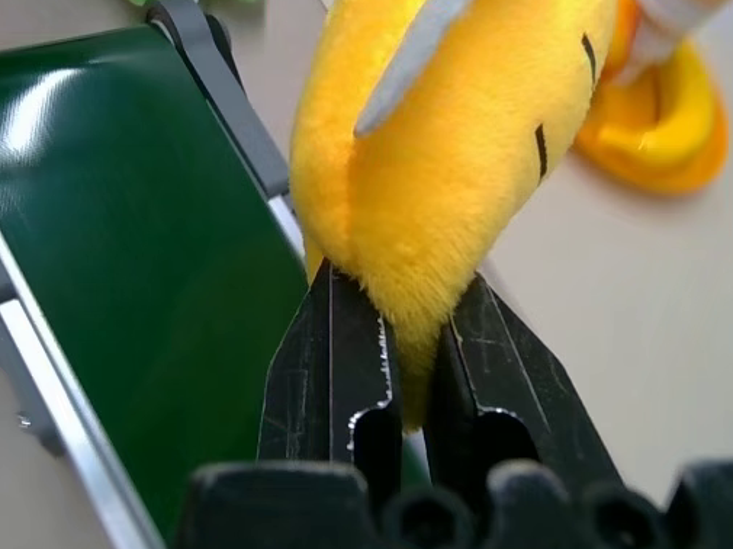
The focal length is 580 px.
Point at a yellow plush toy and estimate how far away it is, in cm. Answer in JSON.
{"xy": [465, 44], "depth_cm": 8.2}
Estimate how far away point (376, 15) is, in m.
0.089
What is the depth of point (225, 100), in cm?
21.4
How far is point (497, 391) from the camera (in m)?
0.063
